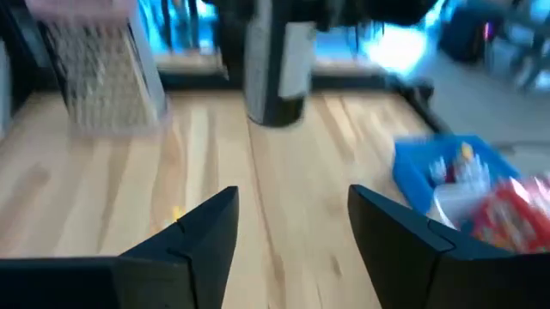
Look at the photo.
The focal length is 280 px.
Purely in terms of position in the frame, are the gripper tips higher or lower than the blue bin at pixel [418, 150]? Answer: Lower.
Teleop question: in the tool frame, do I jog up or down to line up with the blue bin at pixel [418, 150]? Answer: Down.
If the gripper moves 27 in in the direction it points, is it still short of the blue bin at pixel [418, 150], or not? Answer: No.
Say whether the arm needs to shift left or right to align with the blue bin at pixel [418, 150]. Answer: right
